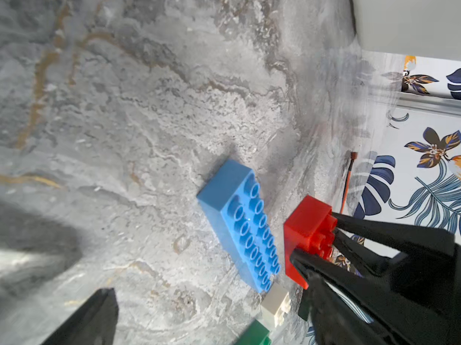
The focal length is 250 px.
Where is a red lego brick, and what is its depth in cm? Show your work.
Position in the image: (310, 225)
Edge pixels: (284, 223), (329, 256)
Span in the image = sqrt((329 - 284)**2 + (256 - 223)**2) = 56 px
True span ~ 4.4 cm
Depth = focal length * true span / span in the image = 250 * 4.4 / 56 = 19.6 cm
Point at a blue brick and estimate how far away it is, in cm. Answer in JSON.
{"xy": [232, 205], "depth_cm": 13.8}
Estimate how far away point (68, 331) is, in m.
0.070
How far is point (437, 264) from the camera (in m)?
0.166
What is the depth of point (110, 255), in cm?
11.1
